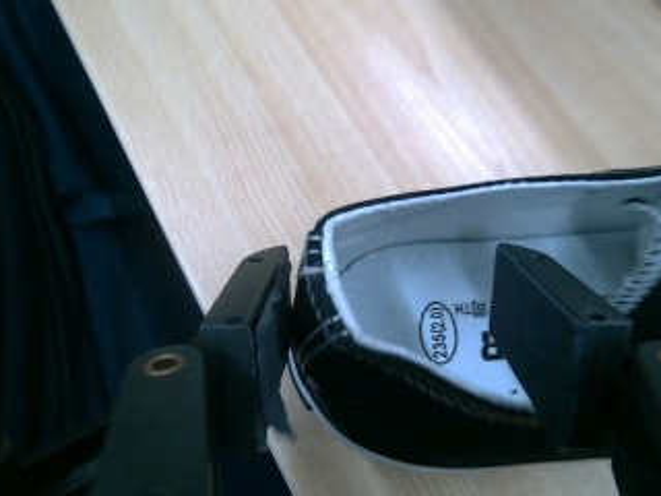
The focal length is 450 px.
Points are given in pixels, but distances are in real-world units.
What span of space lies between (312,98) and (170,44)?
0.227 ft

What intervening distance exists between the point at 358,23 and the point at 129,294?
0.522 feet

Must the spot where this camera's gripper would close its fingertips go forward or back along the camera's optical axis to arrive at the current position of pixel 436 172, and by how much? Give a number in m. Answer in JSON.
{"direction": "forward", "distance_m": 0.056}

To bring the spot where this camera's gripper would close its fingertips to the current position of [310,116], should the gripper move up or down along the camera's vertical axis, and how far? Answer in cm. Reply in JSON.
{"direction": "up", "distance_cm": 6.1}

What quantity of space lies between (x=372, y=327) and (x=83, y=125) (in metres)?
0.177

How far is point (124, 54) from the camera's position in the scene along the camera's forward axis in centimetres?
19.6

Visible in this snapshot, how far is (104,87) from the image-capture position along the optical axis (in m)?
0.191

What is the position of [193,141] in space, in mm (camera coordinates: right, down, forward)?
(-53, -42, 178)

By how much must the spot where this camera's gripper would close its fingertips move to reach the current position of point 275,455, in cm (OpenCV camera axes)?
(-3.2, 5.5, 2.6)

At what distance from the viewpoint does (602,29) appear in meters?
0.185

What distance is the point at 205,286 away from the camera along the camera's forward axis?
157mm

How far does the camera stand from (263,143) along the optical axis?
17.6 cm

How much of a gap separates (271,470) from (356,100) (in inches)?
5.40

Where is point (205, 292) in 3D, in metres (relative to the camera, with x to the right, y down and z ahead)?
(-0.043, 0.015, 0.156)

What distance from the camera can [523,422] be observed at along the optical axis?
0.081 m

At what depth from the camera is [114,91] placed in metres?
0.189

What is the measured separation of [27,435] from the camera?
0.603 ft

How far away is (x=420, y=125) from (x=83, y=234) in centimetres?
16.1

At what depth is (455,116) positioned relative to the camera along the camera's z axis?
17.5cm

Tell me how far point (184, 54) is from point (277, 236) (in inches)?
3.73

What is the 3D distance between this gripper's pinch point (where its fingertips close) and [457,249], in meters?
0.032

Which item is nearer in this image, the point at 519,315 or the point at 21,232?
the point at 519,315

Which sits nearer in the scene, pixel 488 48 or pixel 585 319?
pixel 585 319

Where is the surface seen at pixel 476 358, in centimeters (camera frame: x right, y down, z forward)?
(4.0, 3.0, 12.2)

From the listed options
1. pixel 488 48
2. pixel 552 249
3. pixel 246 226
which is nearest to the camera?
pixel 552 249

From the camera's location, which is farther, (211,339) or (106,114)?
(106,114)

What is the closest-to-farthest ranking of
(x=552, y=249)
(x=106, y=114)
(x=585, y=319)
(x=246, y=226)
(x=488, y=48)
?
(x=585, y=319) < (x=552, y=249) < (x=246, y=226) < (x=488, y=48) < (x=106, y=114)
